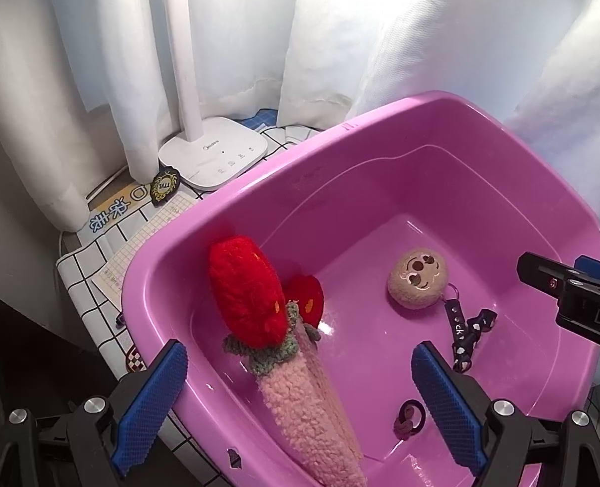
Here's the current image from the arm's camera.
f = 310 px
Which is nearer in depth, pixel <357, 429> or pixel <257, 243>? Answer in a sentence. Of the two, pixel <357, 429> and pixel <257, 243>, the one nearest the camera is pixel <257, 243>.
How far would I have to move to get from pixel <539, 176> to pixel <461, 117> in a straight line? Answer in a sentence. The 3D distance between pixel <539, 176> and pixel <461, 117> comes to 10.3 cm.
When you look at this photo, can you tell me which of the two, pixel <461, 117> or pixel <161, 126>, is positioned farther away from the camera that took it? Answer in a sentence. Seen from the camera, of pixel <461, 117> and pixel <161, 126> the further one is pixel <161, 126>.
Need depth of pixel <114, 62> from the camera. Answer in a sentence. Pixel <114, 62> appears at a camera distance of 24.4 cm.
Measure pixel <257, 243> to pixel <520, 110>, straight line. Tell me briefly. Straight-line distance, pixel <257, 243> to pixel <520, 110>: 28.8 cm.
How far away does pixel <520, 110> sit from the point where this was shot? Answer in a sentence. The depth at pixel <520, 110> is 23.0 cm.
